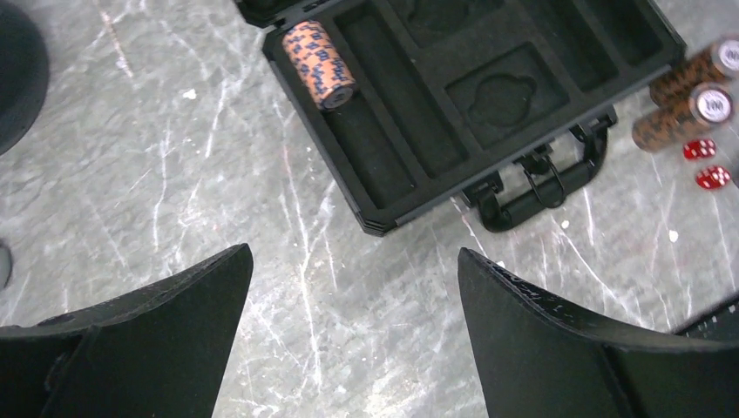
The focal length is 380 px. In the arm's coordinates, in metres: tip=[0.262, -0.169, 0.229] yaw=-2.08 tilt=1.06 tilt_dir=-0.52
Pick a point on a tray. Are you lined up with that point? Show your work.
Tray: at (485, 74)
Going straight down, the gripper lands at: (358, 268)
Offset right in the picture ≈ 0.114 m
Offset up in the picture ≈ 0.174 m
Picture right, in the arm's axes = (cos(yaw), sin(yaw)) = (cos(-2.08), sin(-2.08)) = (-0.487, -0.873)
Picture up, in the arm's axes = (-sin(yaw), cos(yaw)) = (0.873, -0.487)
Move = offset right * picture right + offset up * picture up = 0.114 * (-0.487, -0.873) + 0.174 * (0.873, -0.487) = (0.096, -0.184) m
New position = tip + move = (0.262, -0.169) + (0.096, -0.184) = (0.358, -0.353) m
Distance to move = sqrt(0.096^2 + (-0.184)^2) = 0.208 m
Lined up (within 0.02 m)? 0.208 >= 0.02, so no
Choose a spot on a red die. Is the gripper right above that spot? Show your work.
Red die: at (715, 178)
Going straight down, the gripper lands at: (358, 268)
Offset right in the picture ≈ 0.340 m
Offset up in the picture ≈ 0.087 m
Picture right, in the arm's axes = (cos(yaw), sin(yaw)) = (cos(-2.08), sin(-2.08)) = (-0.487, -0.873)
Picture up, in the arm's axes = (-sin(yaw), cos(yaw)) = (0.873, -0.487)
Move = offset right * picture right + offset up * picture up = 0.340 * (-0.487, -0.873) + 0.087 * (0.873, -0.487) = (-0.090, -0.339) m
New position = tip + move = (0.262, -0.169) + (-0.090, -0.339) = (0.172, -0.508) m
Distance to move = sqrt((-0.090)^2 + (-0.339)^2) = 0.351 m
Lined up (within 0.02 m)? 0.351 >= 0.02, so no
